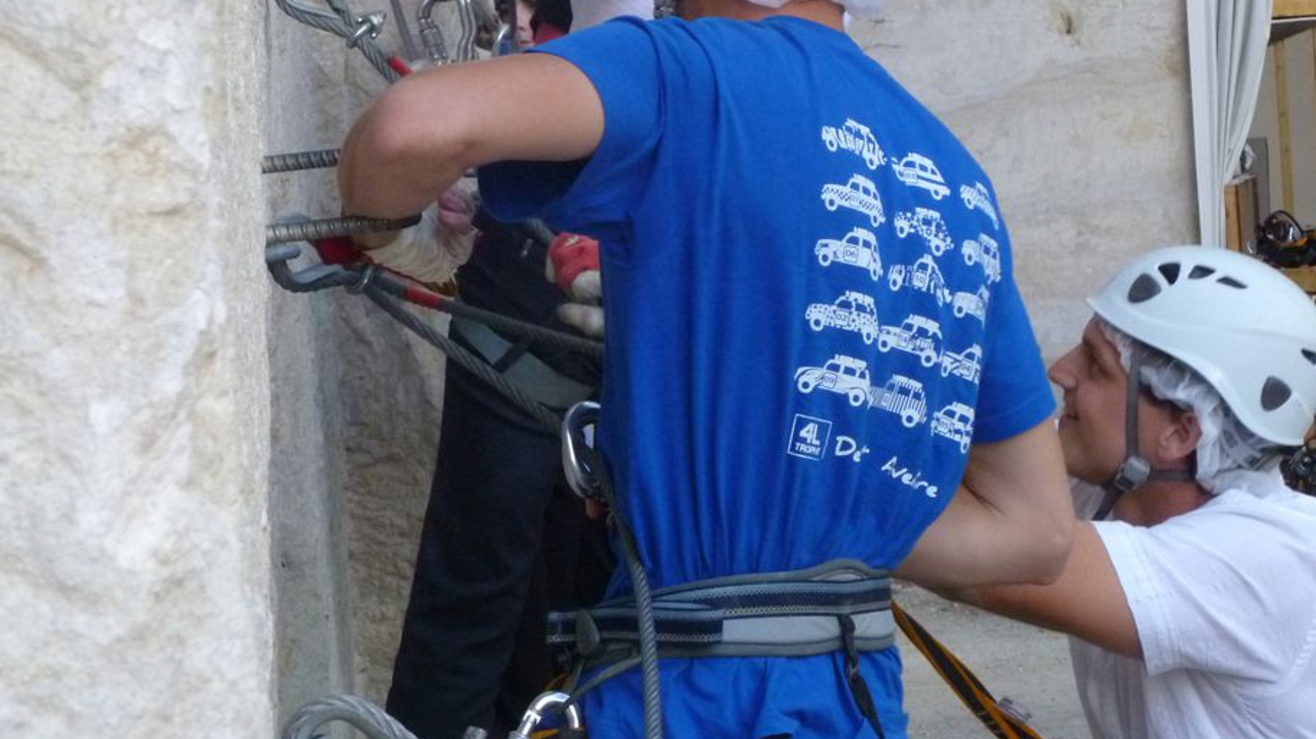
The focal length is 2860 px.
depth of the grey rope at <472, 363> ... 3.1 meters
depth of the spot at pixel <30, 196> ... 1.9 meters
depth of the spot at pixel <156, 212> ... 2.0 meters
